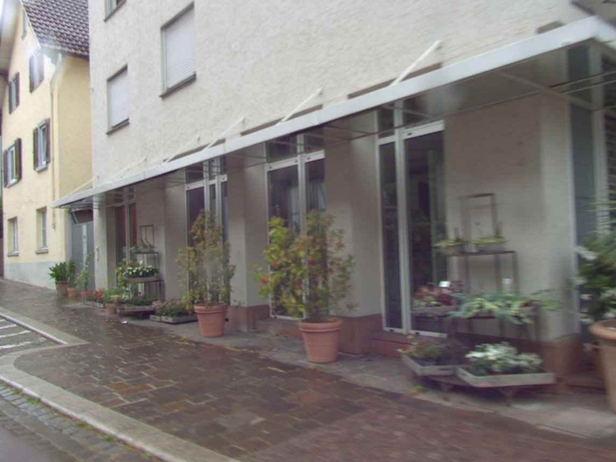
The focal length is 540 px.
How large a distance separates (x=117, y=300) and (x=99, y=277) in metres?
3.72

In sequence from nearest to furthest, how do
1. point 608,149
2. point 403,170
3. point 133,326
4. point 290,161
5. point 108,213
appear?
point 608,149 → point 403,170 → point 290,161 → point 133,326 → point 108,213

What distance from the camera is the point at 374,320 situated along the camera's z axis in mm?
6644

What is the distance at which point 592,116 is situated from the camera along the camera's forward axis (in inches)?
223

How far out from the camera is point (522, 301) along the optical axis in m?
4.68

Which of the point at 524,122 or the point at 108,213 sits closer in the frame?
the point at 524,122

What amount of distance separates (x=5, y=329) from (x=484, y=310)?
9407mm

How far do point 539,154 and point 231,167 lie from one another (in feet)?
16.2

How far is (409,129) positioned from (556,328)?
2803 millimetres

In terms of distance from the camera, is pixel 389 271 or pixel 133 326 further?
pixel 133 326

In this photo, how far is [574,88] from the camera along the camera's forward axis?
5.10 metres

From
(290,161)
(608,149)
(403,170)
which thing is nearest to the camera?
(608,149)

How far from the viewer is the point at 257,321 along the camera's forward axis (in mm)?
8315

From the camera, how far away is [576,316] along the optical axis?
507 centimetres

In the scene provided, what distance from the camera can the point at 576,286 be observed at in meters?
5.07

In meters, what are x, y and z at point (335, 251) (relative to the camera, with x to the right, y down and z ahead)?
(0.32, 0.25, 6.57)

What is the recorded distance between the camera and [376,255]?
6822 millimetres

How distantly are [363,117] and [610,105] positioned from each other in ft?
8.21

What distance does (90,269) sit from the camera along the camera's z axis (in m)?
13.6

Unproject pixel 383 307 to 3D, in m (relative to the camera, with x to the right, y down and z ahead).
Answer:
(0.93, 0.93, 6.79)

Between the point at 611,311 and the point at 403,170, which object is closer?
the point at 611,311

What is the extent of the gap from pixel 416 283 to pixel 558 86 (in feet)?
8.74

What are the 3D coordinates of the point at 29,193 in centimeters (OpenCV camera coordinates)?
(-1013, -132, 1874)
